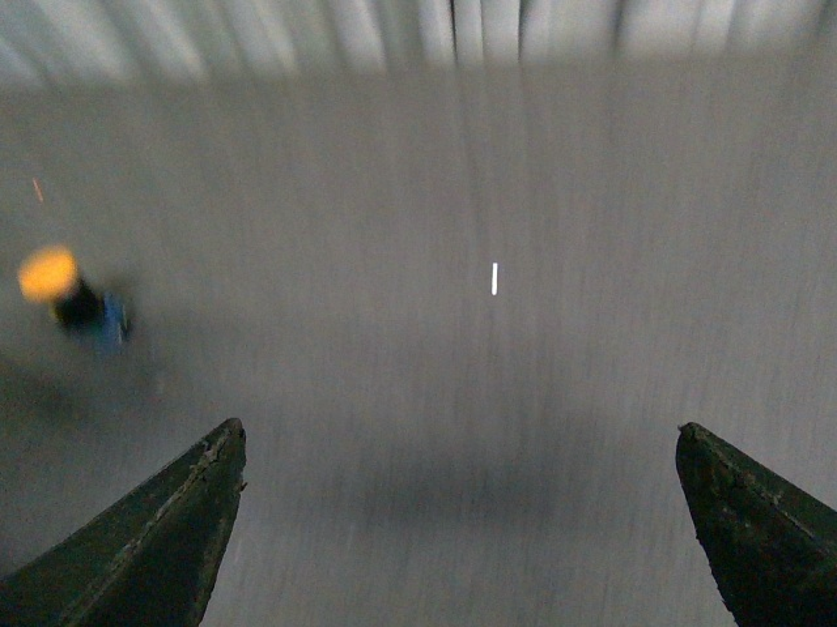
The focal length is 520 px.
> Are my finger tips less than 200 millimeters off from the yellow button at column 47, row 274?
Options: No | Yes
No
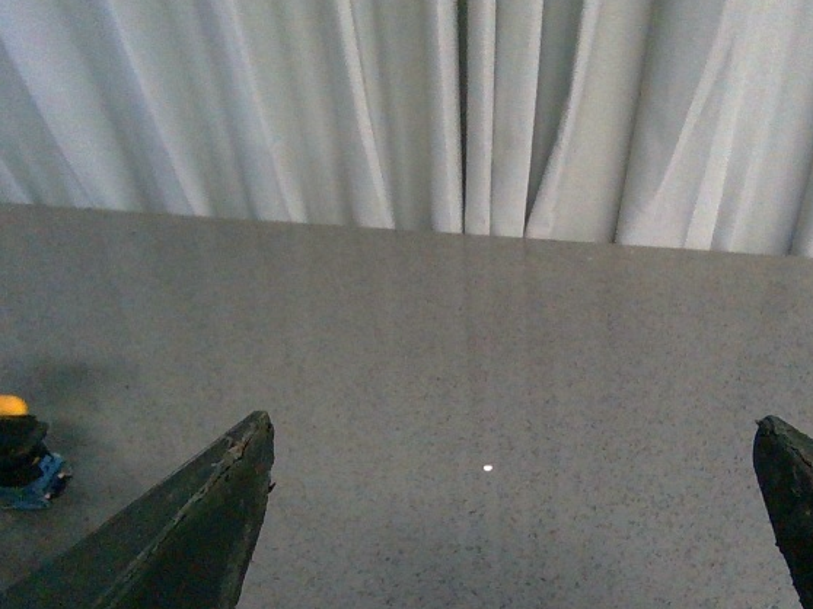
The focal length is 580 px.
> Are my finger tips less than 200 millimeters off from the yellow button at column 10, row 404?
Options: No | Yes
No
